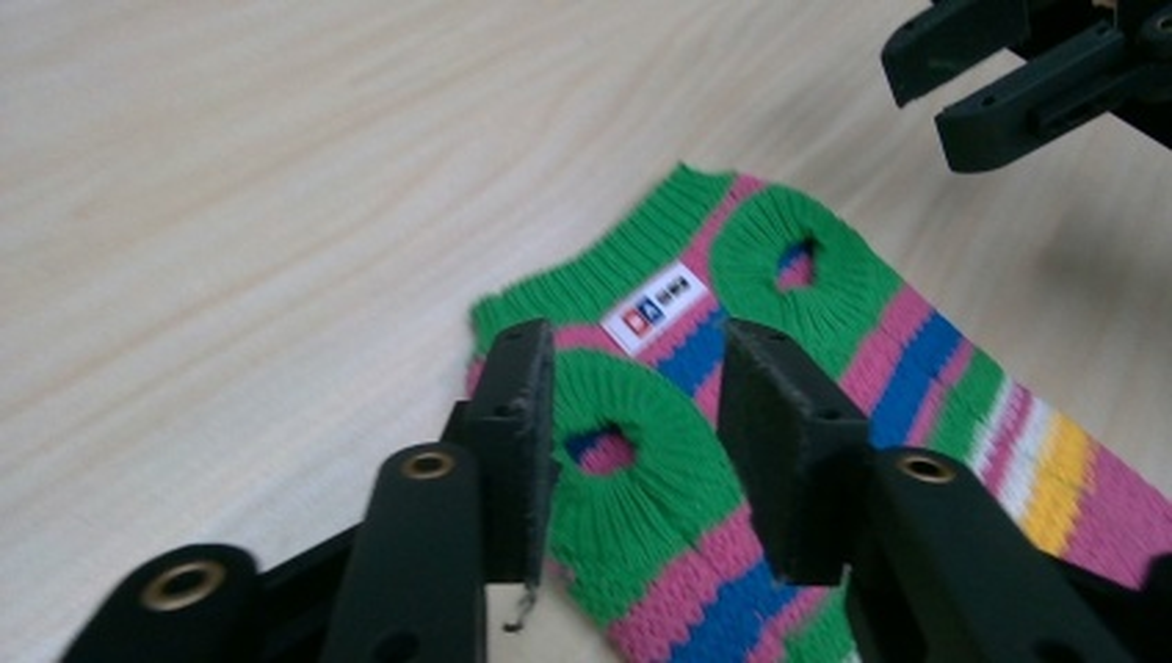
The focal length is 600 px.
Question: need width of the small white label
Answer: 0.014 meters

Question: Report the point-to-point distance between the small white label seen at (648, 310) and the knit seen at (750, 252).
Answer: 0.051 meters

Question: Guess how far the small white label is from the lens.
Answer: 0.190 meters

